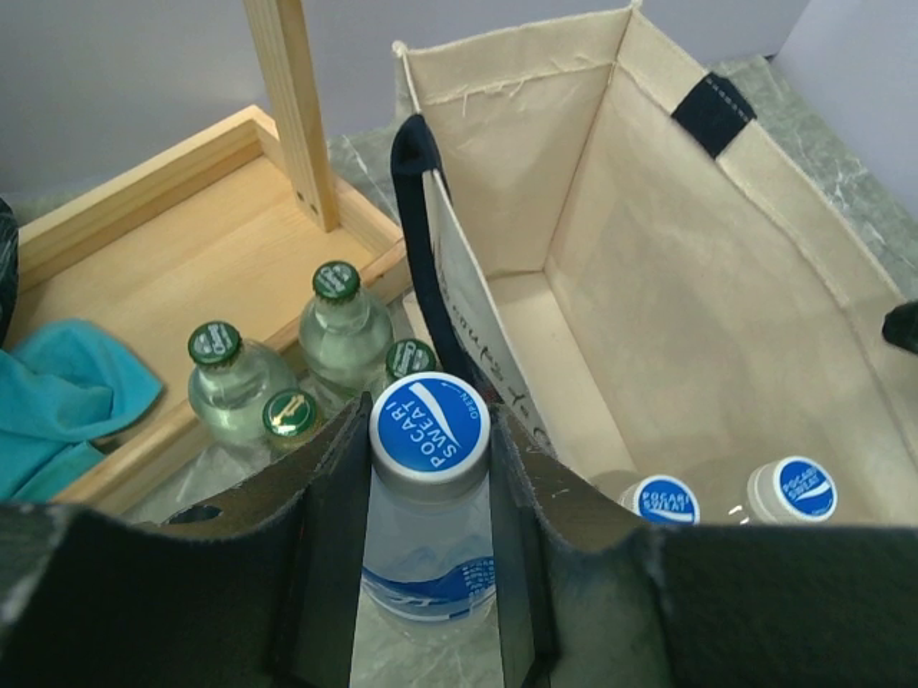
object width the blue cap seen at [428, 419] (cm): 2.7
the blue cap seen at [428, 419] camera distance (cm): 13.0
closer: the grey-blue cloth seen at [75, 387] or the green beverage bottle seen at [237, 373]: green beverage bottle
